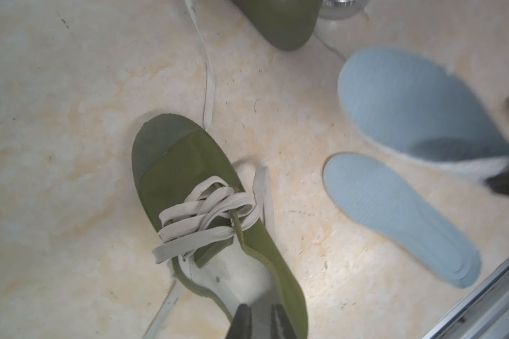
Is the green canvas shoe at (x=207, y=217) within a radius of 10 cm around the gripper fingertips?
Yes.
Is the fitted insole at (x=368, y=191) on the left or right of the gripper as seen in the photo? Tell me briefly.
Pretty sure it's right.
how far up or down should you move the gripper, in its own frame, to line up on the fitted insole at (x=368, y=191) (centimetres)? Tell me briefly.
It's 3.6 cm down.
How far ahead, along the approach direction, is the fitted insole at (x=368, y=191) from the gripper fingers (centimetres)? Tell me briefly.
The fitted insole at (x=368, y=191): 18.1 cm.
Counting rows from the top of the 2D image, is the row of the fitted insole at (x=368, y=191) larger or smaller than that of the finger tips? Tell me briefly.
The row number is smaller for the fitted insole at (x=368, y=191).
